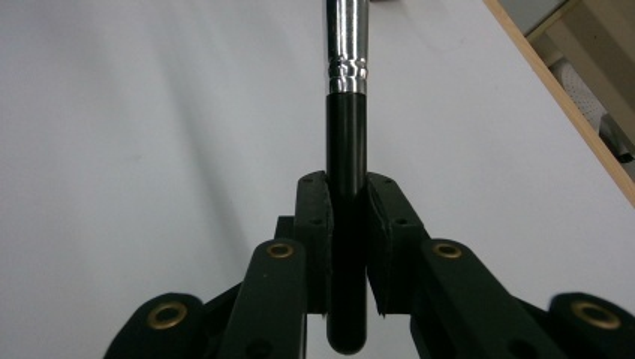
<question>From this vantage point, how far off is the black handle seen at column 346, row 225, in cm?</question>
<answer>About 8.1 centimeters.</answer>
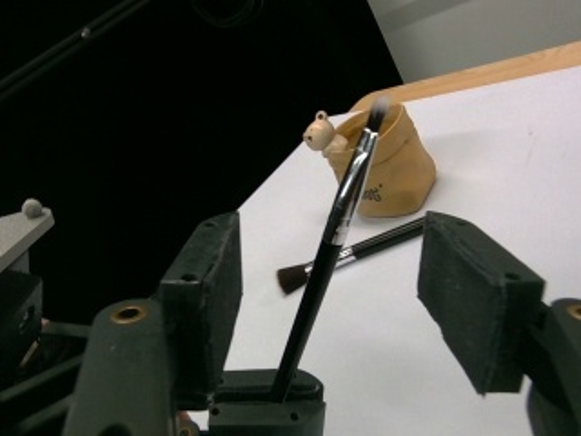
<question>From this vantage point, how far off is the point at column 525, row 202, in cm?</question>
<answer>About 27.2 centimeters.</answer>
